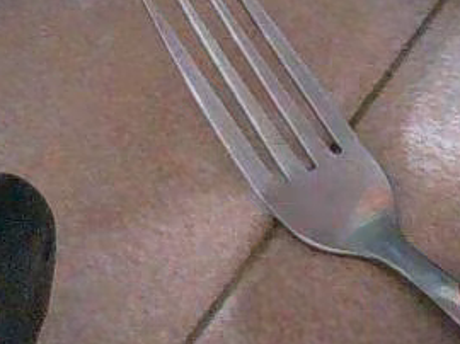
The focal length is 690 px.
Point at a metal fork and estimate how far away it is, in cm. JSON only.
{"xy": [331, 198], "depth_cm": 12.4}
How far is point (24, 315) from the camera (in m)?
0.087
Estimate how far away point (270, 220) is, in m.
0.124
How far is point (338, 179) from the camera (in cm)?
12.7
